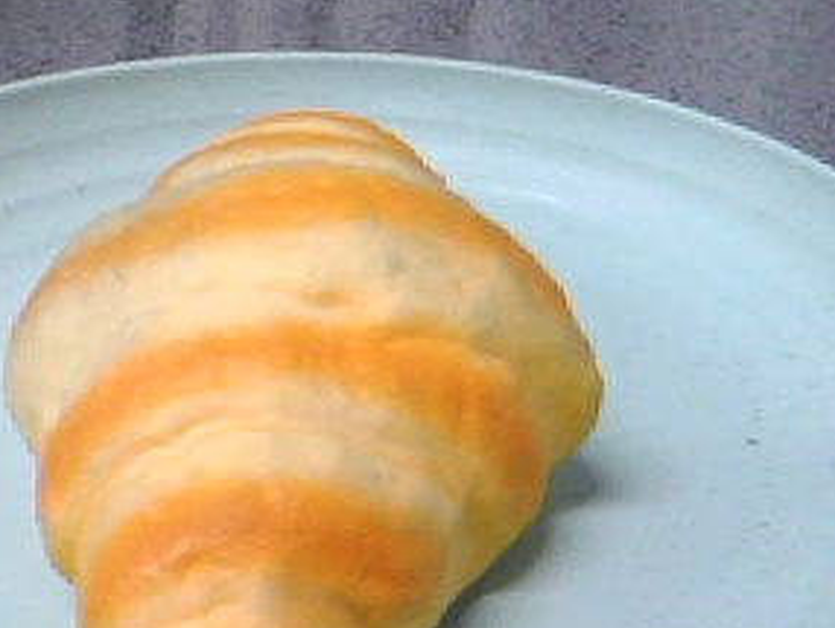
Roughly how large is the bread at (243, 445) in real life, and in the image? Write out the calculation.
Physical size ≈ 7.6 cm
Endpoints: (79, 616), (472, 207)
Apparent size = √((472 - 79)² + (616 - 207)²) = 567 px
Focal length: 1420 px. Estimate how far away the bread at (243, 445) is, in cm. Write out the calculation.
Distance = focal length × physical size / apparent size = 1420 × 7.6 / 567 = 19.0 cm
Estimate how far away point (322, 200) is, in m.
0.19
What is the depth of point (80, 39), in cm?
38.3
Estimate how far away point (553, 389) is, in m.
0.20
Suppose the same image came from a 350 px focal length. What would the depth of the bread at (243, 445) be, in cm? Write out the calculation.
Distance = focal length × physical size / apparent size = 350 × 7.6 / 567 = 4.7 cm
